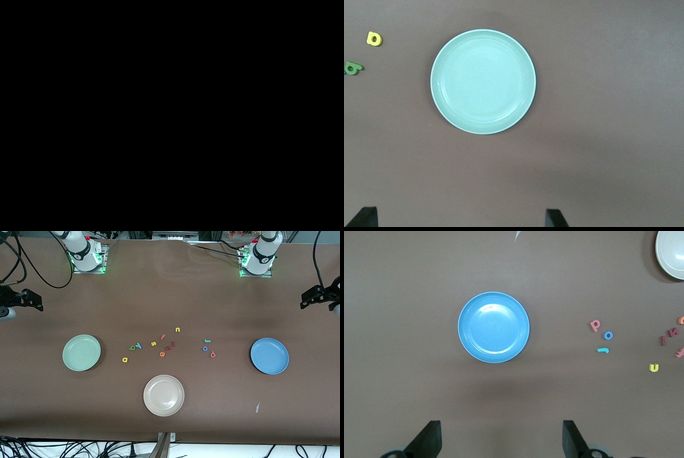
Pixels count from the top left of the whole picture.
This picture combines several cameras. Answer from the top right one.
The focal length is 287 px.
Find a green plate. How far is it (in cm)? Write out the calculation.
Pixel: (483, 81)
Edges: (430, 81), (536, 81)
Span in the image = 536 − 430 = 106 px
Actual span ≈ 20.0 cm
Depth = focal length × actual span / span in the image = 287 × 20.0 / 106 = 54.2 cm
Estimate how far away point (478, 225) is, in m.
0.633
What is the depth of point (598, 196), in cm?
60.8
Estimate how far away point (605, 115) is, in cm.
57.2
